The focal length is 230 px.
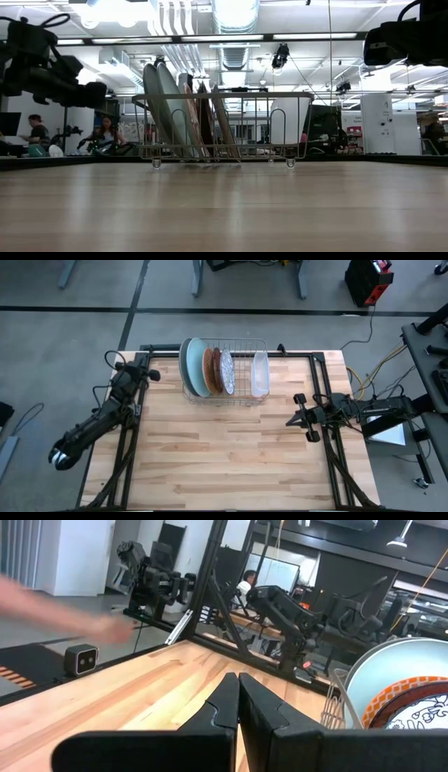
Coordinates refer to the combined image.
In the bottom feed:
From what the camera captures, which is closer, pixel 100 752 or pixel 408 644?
pixel 100 752

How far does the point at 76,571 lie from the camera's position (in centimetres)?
346.0

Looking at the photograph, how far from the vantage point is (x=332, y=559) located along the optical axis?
3977mm

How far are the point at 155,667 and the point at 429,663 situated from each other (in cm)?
53.5

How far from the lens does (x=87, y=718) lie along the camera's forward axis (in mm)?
324

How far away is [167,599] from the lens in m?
0.77

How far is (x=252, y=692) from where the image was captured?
0.273ft

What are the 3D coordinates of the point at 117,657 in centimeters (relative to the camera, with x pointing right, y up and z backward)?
(-24.7, -2.7, -53.2)

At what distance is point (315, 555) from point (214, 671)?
4.16m

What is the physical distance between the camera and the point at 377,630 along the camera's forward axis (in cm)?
61.1

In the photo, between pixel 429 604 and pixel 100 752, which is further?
pixel 429 604

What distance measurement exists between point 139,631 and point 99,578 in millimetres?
3626

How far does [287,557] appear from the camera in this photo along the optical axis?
418.0 cm

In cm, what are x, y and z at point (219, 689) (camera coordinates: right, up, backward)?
(-0.1, -1.6, -8.6)

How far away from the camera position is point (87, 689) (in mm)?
387

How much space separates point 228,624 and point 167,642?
0.713ft
